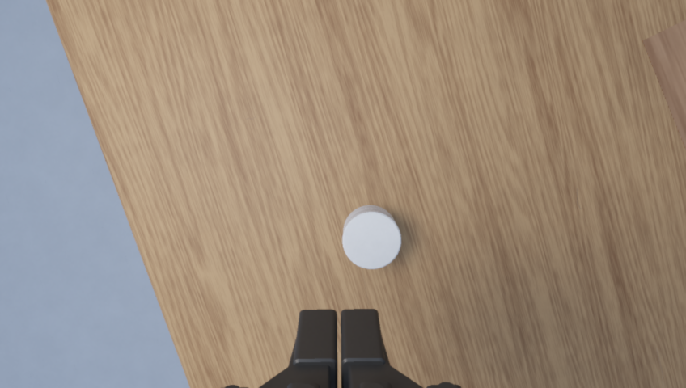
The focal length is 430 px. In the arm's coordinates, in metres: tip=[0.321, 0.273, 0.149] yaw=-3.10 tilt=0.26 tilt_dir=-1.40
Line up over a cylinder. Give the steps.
Cylinder: at (370, 237)
Going straight down, the gripper lands at: (345, 246)
Gap right in the picture ≈ 0.012 m
Gap up in the picture ≈ 0.010 m
Picture right, in the arm's axes = (cos(yaw), sin(yaw)) = (cos(-3.10), sin(-3.10)) = (-0.999, -0.042)
Picture up, in the arm's axes = (-sin(yaw), cos(yaw)) = (0.042, -0.999)
Move = gap right · picture right + gap up · picture up = 0.012 · (-0.999, -0.042) + 0.010 · (0.042, -0.999) = (-0.012, -0.010) m
Goal = tip + move = (0.321, 0.273) + (-0.012, -0.010) = (0.309, 0.263) m
Length of the move = √((-0.012)² + (-0.010)²) = 0.016 m
Already lined up (within 0.02 m)? 0.016 < 0.02, so yes
